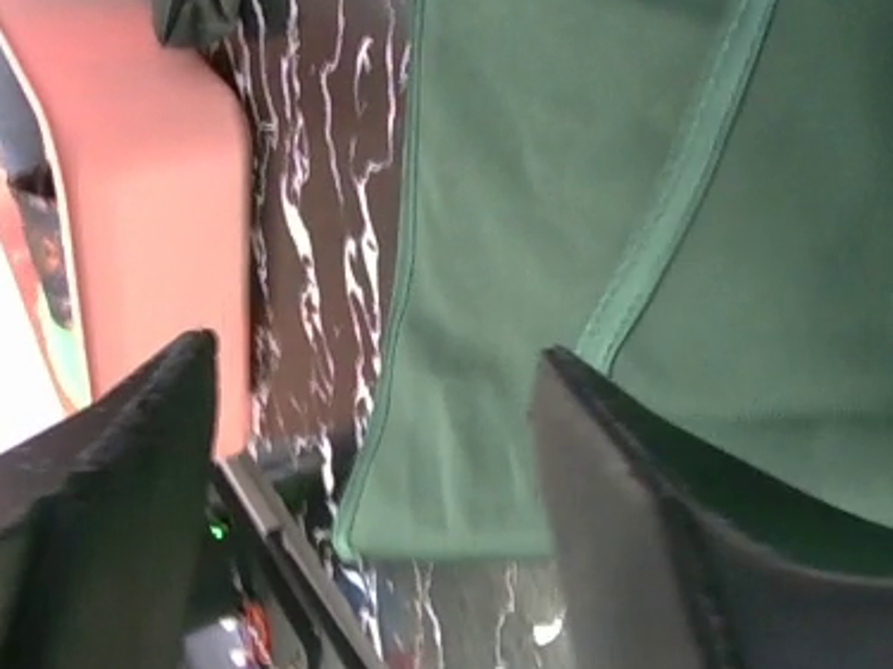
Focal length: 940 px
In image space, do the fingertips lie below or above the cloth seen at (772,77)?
below
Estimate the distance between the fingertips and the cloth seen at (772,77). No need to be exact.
about 8 cm
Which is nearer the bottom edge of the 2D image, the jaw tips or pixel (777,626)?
pixel (777,626)
